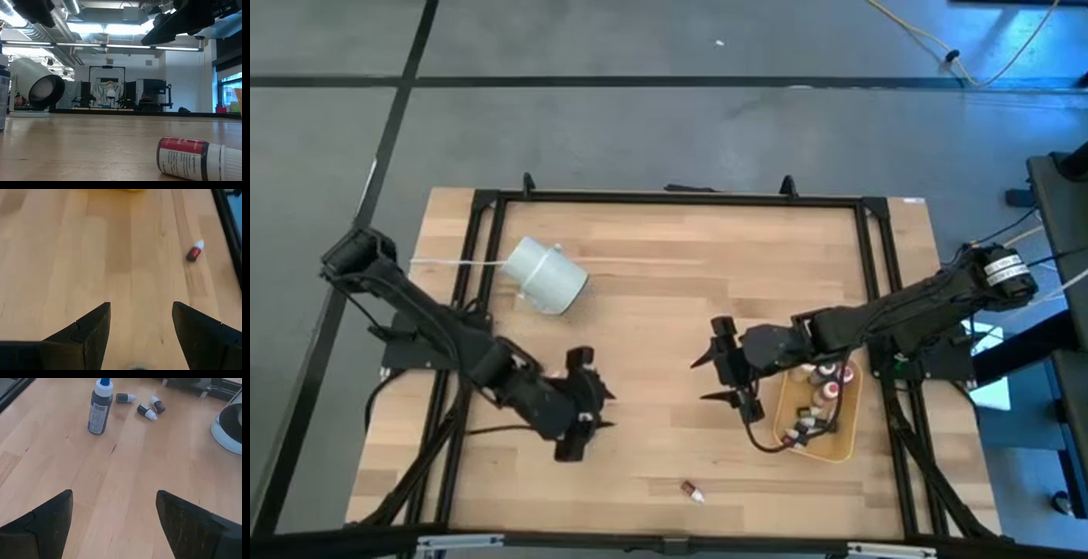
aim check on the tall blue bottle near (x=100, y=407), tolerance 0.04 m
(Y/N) N
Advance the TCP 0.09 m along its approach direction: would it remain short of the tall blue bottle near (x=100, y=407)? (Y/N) Y
